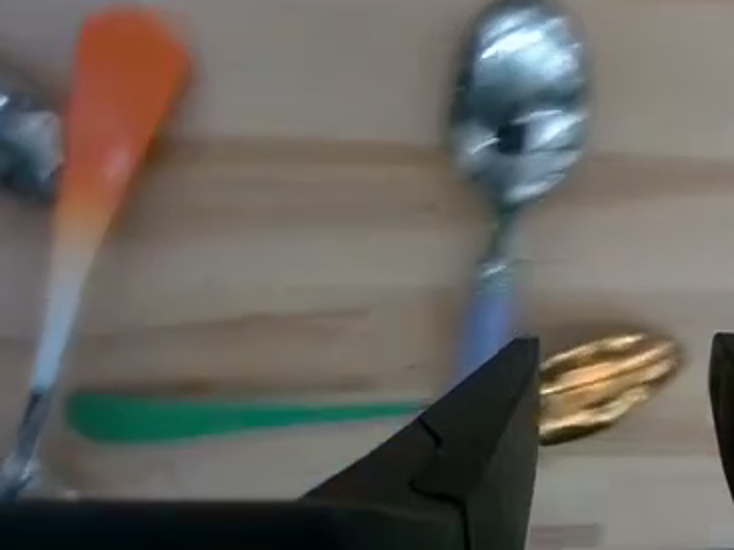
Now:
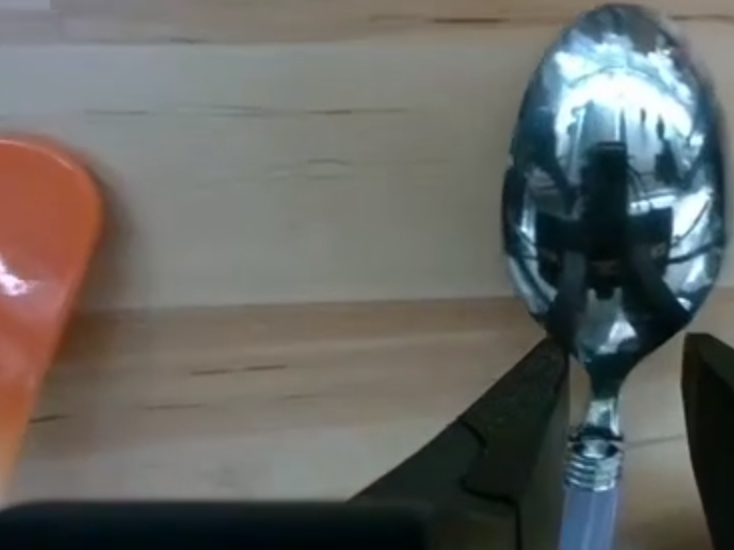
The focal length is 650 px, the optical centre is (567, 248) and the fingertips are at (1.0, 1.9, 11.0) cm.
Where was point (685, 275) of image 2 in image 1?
[563, 159]
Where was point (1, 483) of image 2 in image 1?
[91, 254]
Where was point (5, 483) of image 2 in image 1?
[94, 254]
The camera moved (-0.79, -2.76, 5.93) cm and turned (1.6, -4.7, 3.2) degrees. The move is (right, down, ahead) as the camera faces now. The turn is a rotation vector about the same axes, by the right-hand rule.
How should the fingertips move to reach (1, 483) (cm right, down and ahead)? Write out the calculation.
In image 1: (91, 254)
Lens distortion: small
Without the rotation = (91, 254) rotated by (-1.6, 4.7, -3.2) degrees = (169, 295)
Disparity in y = 295 - 483 = -188 px
Pixels from centre = 295 - 248 = 47 px
Depth = (focal length * move down - pixels from centre * move ahead) / disparity = (650 * (-2.76) - 47 * 5.93) / (-188) = (-1794 - 278.71) / (-188) = -2072.71 / (-188) = 11.0 cm
Right of the camera = (x - centre x) * depth / focal length = (1 - 567) * 11.0 / 650 = -9.6 cm
Down from the camera = (y - centre y) * depth / focal length = (483 - 248) * 11.0 / 650 = 4.0 cm
From the fingertips = (right, down, depth) - fingertips = (-9.6, 4.0, 11.0) - (1.0, 1.9, 11.0) = (-10.6, 2.1, 0.0) cm
Between the fingers? no
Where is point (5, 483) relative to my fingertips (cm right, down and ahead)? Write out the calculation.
In image 1: (94, 254)
Lens distortion: small
Without the rotation = (94, 254) rotated by (-1.6, 4.7, -3.2) degrees = (172, 295)
Disparity in y = 295 - 483 = -188 px
Pixels from centre = 295 - 248 = 47 px
Depth = (focal length * move down - pixels from centre * move ahead) / disparity = (650 * (-2.76) - 47 * 5.93) / (-188) = (-1794 - 278.71) / (-188) = -2072.71 / (-188) = 11.0 cm
Right of the camera ≈ -9.7 cm
Down from the camera ≈ 4.0 cm
From the fingertips = (right, down, depth) - fingertips = (-9.7, 4.0, 11.0) - (1.0, 1.9, 11.0) = (-10.7, 2.1, 0.0) cm
Between the fingers? no
